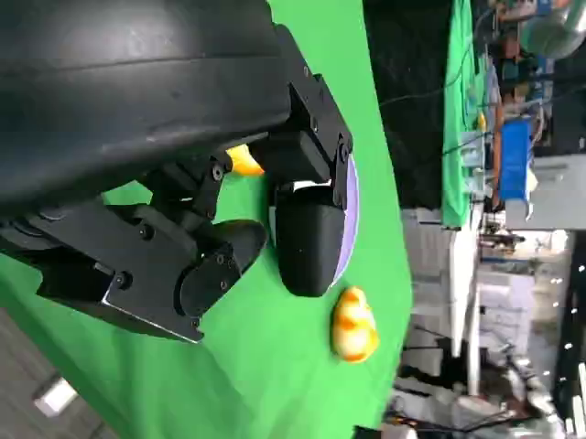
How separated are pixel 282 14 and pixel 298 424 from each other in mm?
465

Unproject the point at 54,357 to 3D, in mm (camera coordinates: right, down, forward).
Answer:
(-134, 75, 196)

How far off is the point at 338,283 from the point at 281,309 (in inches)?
5.97

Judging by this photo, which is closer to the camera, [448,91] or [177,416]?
[177,416]

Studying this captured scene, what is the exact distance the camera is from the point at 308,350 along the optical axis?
44.4 cm

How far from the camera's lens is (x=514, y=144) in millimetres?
1180

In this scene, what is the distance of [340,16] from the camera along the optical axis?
502 mm

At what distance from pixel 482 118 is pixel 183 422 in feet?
4.290

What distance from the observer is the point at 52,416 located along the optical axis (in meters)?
0.821

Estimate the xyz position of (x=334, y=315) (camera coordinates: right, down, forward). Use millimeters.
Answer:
(51, 131, 499)

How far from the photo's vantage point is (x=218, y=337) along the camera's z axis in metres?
0.302

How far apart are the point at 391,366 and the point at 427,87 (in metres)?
0.689

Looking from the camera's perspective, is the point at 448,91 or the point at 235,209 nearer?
the point at 235,209

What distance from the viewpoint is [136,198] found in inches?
9.00

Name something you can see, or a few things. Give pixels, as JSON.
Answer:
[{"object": "plate", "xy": [350, 196]}]

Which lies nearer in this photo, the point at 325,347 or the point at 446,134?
the point at 325,347

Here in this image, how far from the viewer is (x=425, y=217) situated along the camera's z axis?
1217 mm

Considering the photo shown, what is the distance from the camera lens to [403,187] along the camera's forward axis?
1163mm
